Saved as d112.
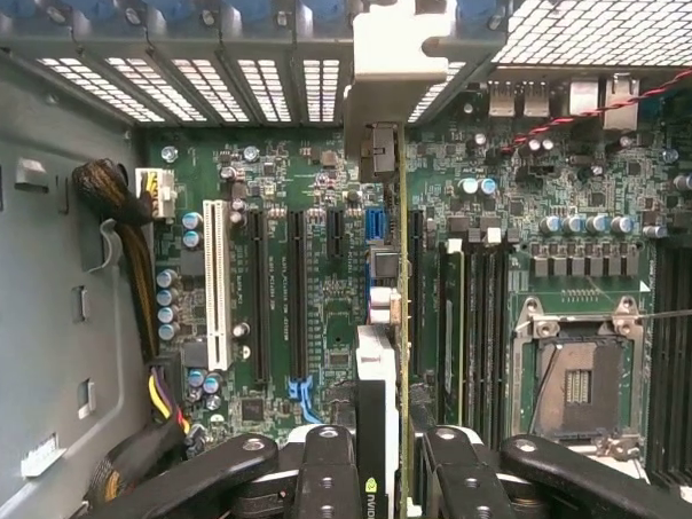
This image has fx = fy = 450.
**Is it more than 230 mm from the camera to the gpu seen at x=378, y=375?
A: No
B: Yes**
A

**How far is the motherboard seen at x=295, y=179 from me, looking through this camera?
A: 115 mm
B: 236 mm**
B

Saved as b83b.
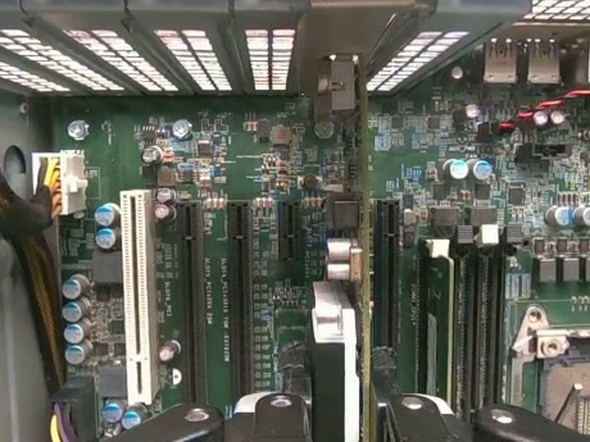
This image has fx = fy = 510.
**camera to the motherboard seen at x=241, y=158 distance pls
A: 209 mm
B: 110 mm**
A

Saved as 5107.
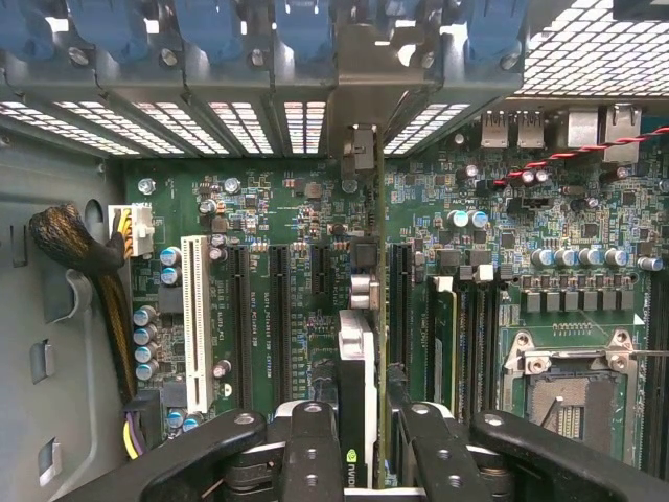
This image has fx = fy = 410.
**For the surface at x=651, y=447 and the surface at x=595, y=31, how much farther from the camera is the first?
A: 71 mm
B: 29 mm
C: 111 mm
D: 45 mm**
C

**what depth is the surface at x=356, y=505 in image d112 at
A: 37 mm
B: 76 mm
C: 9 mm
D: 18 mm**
B

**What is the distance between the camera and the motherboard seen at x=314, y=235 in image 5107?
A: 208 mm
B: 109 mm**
A

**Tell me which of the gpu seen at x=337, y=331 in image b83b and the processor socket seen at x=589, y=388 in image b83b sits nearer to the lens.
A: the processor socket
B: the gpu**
B

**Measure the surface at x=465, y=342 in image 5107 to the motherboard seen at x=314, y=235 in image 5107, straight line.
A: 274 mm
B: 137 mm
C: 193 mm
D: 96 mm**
D

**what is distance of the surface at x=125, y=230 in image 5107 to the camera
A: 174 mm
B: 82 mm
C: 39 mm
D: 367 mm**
A

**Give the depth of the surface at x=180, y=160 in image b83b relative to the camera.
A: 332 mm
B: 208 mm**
B

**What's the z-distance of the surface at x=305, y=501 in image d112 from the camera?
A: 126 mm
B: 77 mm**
B

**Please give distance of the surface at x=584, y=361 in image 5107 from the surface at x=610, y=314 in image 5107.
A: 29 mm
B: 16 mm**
A

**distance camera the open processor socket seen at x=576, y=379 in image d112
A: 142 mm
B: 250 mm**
B

